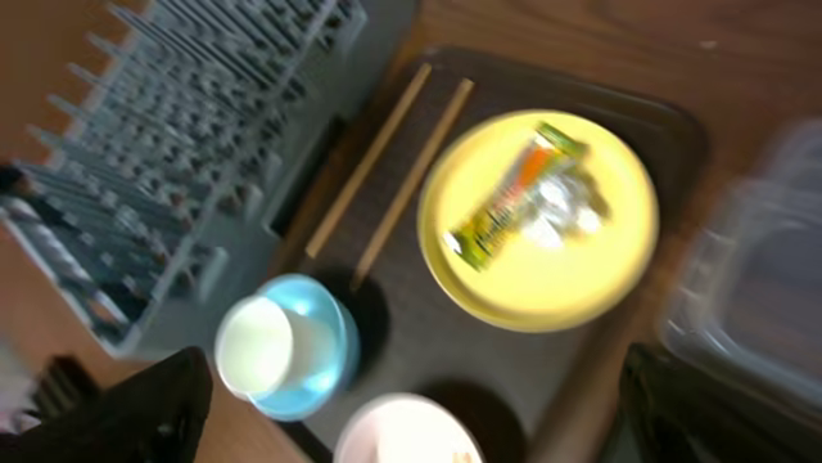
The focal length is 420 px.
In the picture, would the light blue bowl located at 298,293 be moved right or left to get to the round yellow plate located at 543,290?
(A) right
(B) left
(A)
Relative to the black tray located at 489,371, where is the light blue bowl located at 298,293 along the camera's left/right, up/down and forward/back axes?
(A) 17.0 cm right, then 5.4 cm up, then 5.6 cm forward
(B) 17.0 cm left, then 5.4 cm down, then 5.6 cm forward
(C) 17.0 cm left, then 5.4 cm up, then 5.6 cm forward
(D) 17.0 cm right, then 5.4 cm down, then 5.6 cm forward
(C)
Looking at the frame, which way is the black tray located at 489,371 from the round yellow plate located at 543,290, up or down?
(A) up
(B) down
(B)
